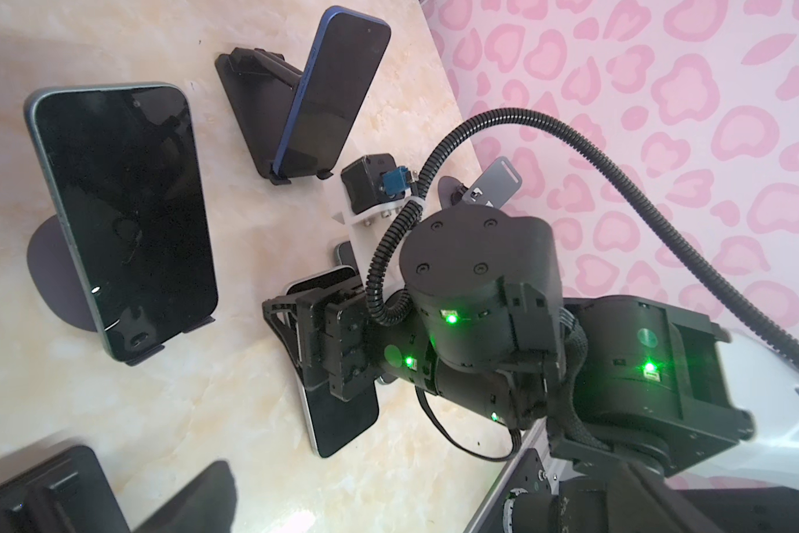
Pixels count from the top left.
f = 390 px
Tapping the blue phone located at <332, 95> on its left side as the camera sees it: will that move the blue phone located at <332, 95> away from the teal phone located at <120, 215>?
yes
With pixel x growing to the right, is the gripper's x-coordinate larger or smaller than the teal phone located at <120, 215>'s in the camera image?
larger
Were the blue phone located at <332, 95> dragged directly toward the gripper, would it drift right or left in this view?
right
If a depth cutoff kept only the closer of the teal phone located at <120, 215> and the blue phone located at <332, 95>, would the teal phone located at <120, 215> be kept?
yes
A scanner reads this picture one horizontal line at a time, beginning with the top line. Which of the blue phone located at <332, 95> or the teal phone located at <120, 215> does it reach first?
the blue phone
